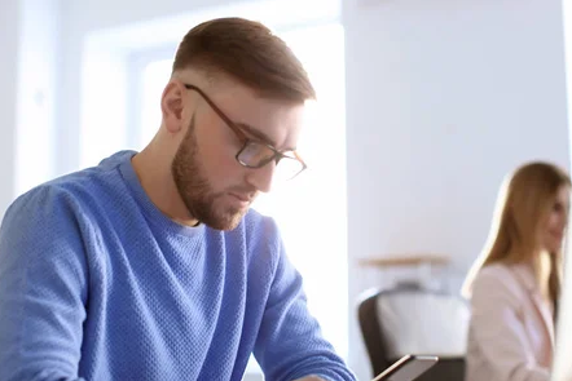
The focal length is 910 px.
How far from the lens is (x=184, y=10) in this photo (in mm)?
4843

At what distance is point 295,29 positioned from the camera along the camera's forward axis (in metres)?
4.97

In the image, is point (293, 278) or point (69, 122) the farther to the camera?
point (69, 122)

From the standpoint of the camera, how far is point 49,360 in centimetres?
98

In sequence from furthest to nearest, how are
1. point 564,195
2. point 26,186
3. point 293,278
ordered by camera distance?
point 26,186, point 564,195, point 293,278

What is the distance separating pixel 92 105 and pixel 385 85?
180cm

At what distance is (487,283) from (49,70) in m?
3.39

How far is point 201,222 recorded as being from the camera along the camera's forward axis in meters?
1.36

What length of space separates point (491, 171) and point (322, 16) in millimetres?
1428

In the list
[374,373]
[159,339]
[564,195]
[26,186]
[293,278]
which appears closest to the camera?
[159,339]

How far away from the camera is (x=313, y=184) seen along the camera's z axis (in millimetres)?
4720

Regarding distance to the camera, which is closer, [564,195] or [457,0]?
[564,195]

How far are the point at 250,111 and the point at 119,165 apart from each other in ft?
0.71

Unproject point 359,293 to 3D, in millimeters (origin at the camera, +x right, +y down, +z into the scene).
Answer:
(337, 477, 4187)

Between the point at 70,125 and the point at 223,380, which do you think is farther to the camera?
the point at 70,125

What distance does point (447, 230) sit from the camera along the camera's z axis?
399cm

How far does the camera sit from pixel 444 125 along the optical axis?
160 inches

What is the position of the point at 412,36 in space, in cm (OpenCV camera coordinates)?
(58, -70, 418)

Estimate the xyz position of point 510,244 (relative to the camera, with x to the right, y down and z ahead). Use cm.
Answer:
(66, 16, 266)

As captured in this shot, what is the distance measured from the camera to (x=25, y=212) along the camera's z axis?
114 centimetres

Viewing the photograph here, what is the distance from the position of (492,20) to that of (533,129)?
53cm

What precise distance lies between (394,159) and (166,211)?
2908 millimetres

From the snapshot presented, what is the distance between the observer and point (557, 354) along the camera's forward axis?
0.67 meters
